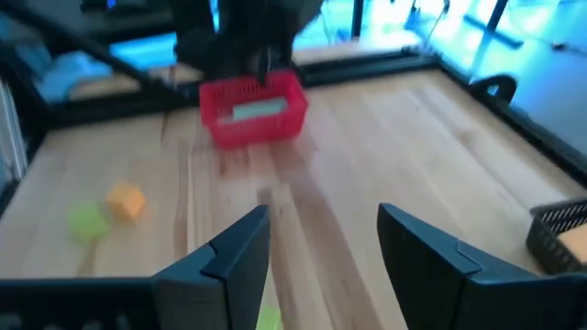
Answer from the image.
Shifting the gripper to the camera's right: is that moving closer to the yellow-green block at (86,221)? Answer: No.
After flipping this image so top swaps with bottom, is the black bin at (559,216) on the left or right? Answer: Right.
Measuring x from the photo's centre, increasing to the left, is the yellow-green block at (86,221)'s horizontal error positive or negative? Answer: Positive.
